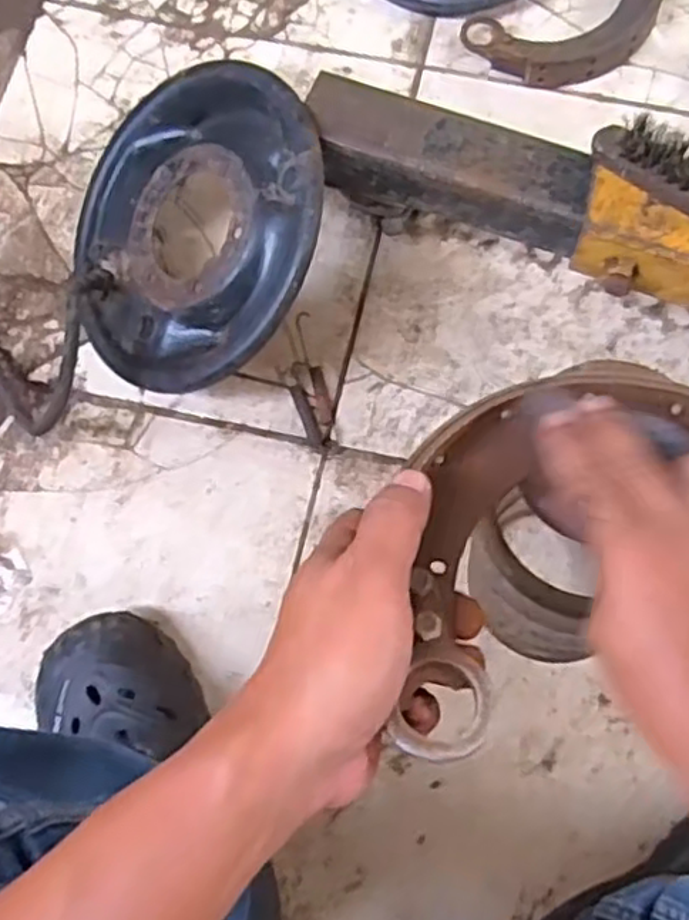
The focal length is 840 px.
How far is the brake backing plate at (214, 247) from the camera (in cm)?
69.9
